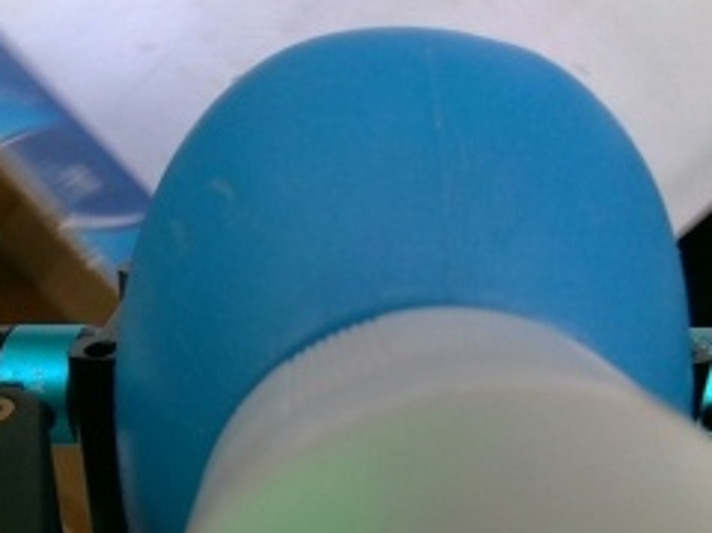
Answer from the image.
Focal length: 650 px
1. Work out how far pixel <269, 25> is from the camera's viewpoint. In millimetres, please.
377 millimetres.
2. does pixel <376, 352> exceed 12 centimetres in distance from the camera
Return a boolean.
False
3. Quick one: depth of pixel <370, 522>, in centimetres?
5.3 centimetres.
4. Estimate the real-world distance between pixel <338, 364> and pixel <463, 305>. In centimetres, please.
1.7 centimetres.
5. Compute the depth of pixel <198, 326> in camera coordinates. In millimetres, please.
81 millimetres.
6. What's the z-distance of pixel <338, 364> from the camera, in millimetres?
70 millimetres.
